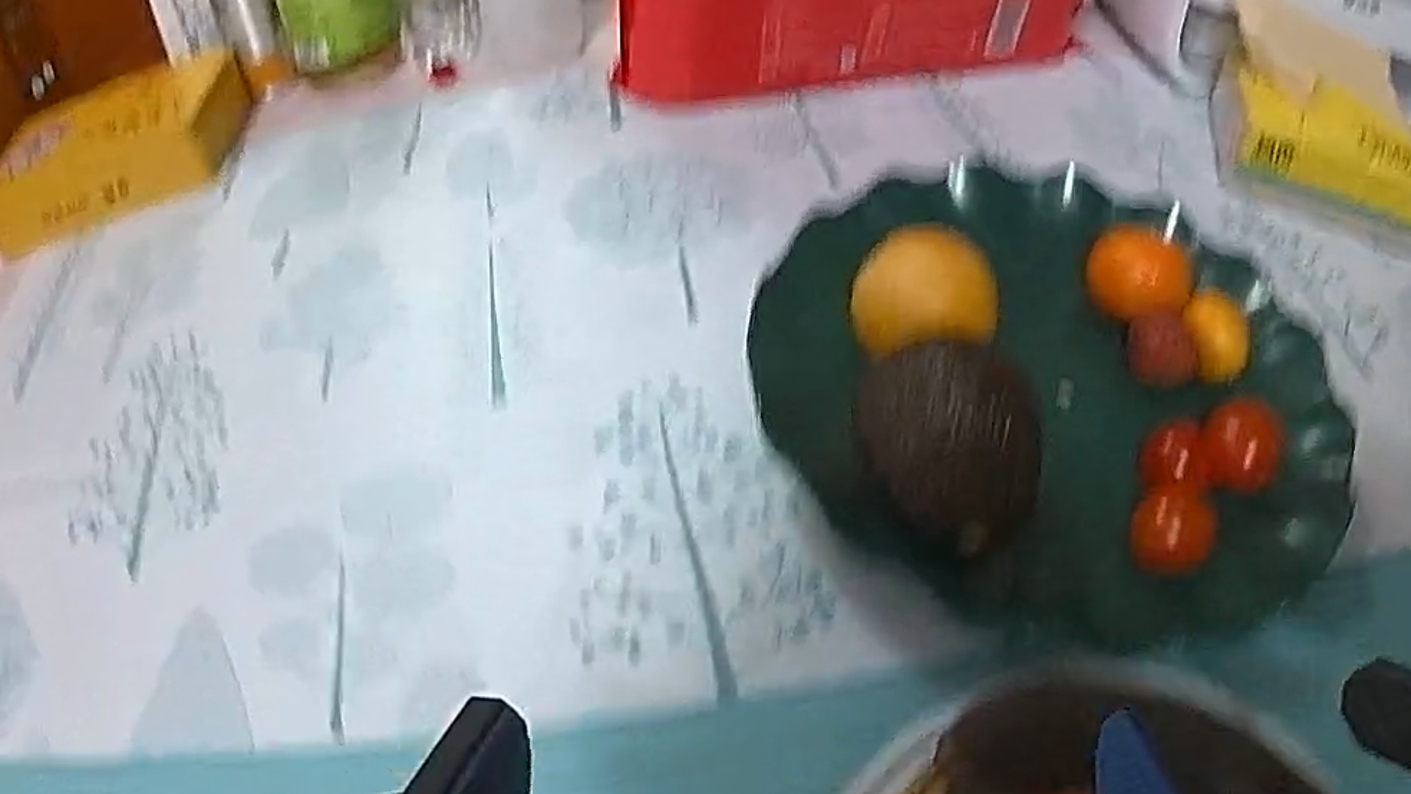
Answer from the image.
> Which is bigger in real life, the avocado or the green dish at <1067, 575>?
green dish
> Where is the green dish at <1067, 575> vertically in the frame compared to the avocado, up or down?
down
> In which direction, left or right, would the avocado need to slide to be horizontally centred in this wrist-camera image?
left
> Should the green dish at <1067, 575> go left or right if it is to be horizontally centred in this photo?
left
